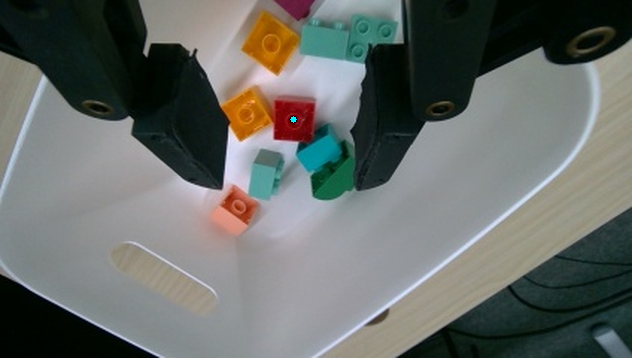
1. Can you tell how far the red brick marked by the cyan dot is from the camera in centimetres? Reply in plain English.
The range from the camera to the red brick marked by the cyan dot is 25.4 cm.
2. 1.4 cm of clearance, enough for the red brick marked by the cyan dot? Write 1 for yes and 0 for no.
0
